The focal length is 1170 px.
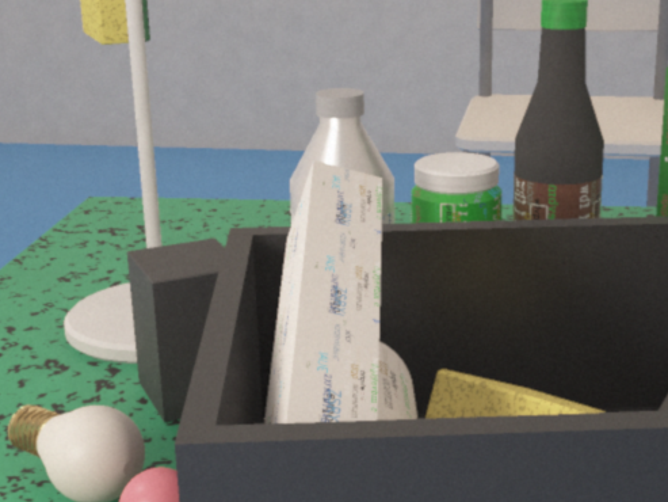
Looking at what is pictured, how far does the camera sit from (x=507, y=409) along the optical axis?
21.29 inches

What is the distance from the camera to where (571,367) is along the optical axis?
2.272ft

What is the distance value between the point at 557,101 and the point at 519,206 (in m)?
0.08

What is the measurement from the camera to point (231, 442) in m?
0.43

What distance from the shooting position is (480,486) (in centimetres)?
43.8

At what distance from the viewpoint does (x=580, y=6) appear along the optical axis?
742 mm

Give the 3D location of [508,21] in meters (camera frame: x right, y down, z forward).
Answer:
(0.380, -0.499, 2.527)

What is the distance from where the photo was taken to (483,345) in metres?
0.69

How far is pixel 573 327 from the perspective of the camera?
2.245ft

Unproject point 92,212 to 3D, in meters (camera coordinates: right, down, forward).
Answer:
(-0.231, -0.037, 1.131)

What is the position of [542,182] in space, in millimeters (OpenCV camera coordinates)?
(138, -45, 767)

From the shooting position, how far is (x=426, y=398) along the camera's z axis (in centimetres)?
69.9

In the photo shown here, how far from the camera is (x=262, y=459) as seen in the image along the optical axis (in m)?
0.43
